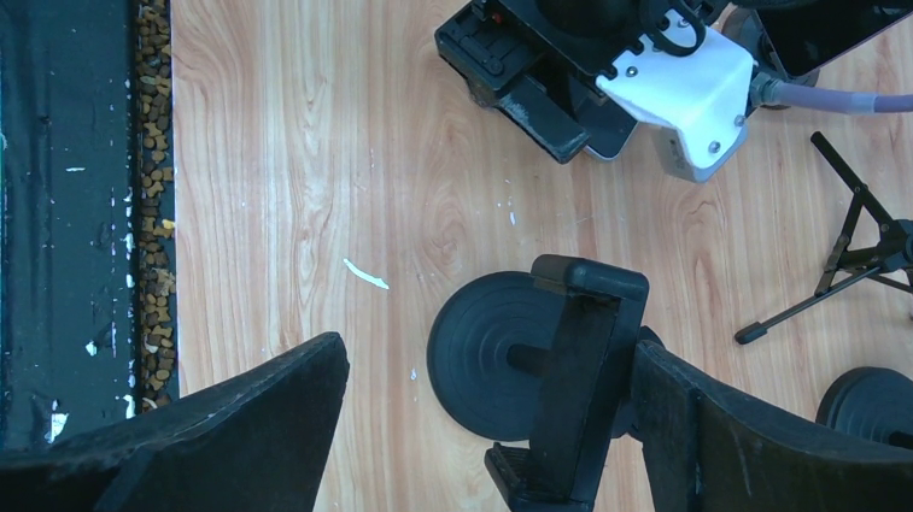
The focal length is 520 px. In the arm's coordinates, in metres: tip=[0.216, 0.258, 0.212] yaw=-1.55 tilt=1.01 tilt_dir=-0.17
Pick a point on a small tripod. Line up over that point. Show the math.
Small tripod: at (907, 246)
Where the gripper would land: (414, 346)
Error right in the picture ≈ 0.322 m
Error up in the picture ≈ 0.065 m
Picture right, in the arm's axes = (cos(yaw), sin(yaw)) = (cos(-1.55), sin(-1.55)) = (0.021, -1.000)
Picture up, in the arm's axes = (-sin(yaw), cos(yaw)) = (1.000, 0.021)
Move = error right · picture right + error up · picture up = 0.322 · (0.021, -1.000) + 0.065 · (1.000, 0.021) = (0.072, -0.321) m
Goal = tip + move = (0.216, 0.258) + (0.072, -0.321) = (0.288, -0.063) m
Distance to move = √(0.072² + (-0.321)²) = 0.329 m
Already lined up (within 0.02 m)? 0.329 ≥ 0.02, so no
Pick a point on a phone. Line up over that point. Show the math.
Phone: at (818, 30)
Where the gripper would land: (414, 346)
Error right in the picture ≈ 0.260 m
Error up in the picture ≈ 0.212 m
Picture right, in the arm's axes = (cos(yaw), sin(yaw)) = (cos(-1.55), sin(-1.55)) = (0.021, -1.000)
Picture up, in the arm's axes = (-sin(yaw), cos(yaw)) = (1.000, 0.021)
Move = error right · picture right + error up · picture up = 0.260 · (0.021, -1.000) + 0.212 · (1.000, 0.021) = (0.217, -0.256) m
Goal = tip + move = (0.216, 0.258) + (0.217, -0.256) = (0.433, 0.002) m
Distance to move = √(0.217² + (-0.256)²) = 0.336 m
Already lined up (within 0.02 m)? 0.336 ≥ 0.02, so no
